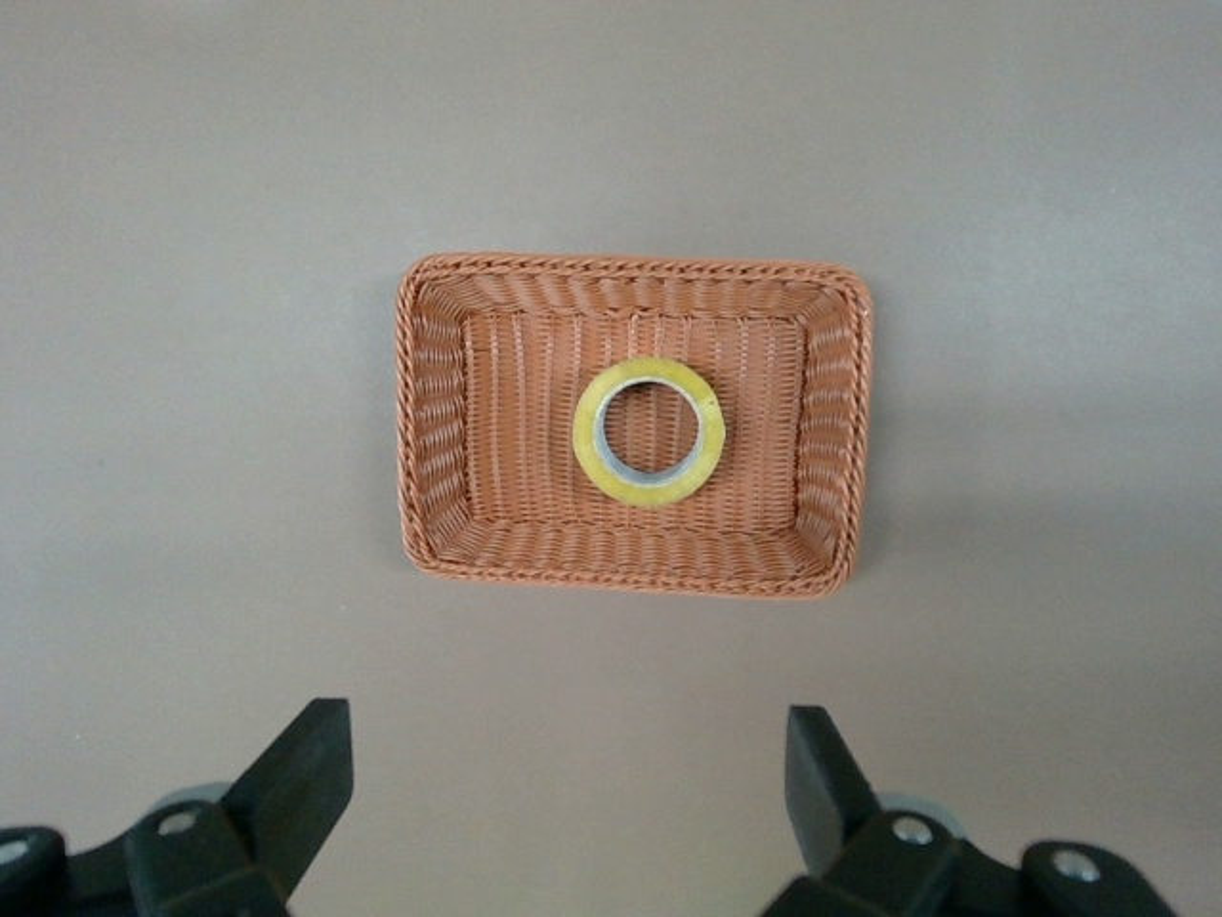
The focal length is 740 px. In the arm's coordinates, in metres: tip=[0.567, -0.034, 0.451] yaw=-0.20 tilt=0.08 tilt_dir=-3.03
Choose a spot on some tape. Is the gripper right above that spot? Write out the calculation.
Tape: at (638, 488)
Spot straight below the gripper: (644, 489)
Error right in the picture ≈ -0.004 m
Error up in the picture ≈ 0.001 m
Picture right, in the arm's axes = (cos(yaw), sin(yaw)) = (cos(-0.20), sin(-0.20)) = (0.980, -0.199)
Picture up, in the arm's axes = (-sin(yaw), cos(yaw)) = (0.199, 0.980)
Move = error right × picture right + error up × picture up = -0.004 × (0.980, -0.199) + 0.001 × (0.199, 0.980) = (-0.004, 0.002) m
New position = tip + move = (0.567, -0.034) + (-0.004, 0.002) = (0.563, -0.032) m
Length of the move = √((-0.004)² + 0.002²) = 0.004 m
Lined up (within 0.02 m)? 0.004 < 0.02, so yes
